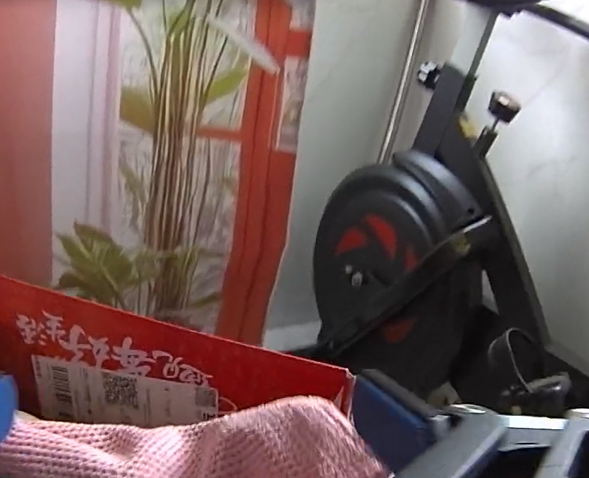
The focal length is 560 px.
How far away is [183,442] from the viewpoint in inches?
9.26

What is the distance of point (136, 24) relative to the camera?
0.717m

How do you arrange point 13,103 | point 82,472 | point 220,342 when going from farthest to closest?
point 13,103
point 220,342
point 82,472

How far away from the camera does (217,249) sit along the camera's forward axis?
0.938 metres

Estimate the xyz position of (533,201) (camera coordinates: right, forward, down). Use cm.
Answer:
(54.4, 119.1, -8.3)

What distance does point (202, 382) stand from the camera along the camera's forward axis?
325 millimetres

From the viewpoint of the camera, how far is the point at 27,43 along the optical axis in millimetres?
651

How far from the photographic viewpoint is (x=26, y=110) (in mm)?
690

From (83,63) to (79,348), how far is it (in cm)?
50.6

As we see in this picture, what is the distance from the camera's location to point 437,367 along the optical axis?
1.059m

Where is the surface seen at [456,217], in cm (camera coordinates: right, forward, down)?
(29.5, 99.1, -3.8)

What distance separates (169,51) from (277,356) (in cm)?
57.7

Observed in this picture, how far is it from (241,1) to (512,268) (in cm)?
60.8

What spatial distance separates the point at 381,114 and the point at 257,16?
708 millimetres

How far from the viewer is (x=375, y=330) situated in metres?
1.197

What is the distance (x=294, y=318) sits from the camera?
4.836 ft

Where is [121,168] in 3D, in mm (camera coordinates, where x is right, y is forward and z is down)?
(-252, 795, -105)

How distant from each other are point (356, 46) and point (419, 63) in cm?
19.9

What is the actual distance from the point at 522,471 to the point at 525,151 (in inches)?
49.09

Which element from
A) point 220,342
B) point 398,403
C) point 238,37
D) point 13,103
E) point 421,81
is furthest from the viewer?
point 421,81

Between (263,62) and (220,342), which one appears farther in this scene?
(263,62)

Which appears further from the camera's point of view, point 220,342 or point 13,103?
point 13,103

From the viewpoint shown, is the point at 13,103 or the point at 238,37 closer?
the point at 13,103
